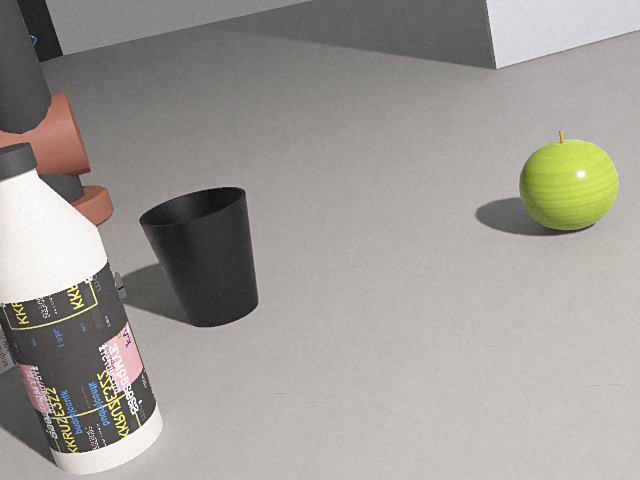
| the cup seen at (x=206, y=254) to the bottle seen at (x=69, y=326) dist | 17.3 centimetres |
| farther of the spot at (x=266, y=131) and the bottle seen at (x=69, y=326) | The spot at (x=266, y=131) |
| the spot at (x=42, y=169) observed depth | 97.8 centimetres |
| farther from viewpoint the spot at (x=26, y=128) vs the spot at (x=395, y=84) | The spot at (x=395, y=84) |
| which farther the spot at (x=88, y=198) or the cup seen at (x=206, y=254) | The spot at (x=88, y=198) |
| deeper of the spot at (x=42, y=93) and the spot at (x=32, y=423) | The spot at (x=42, y=93) |
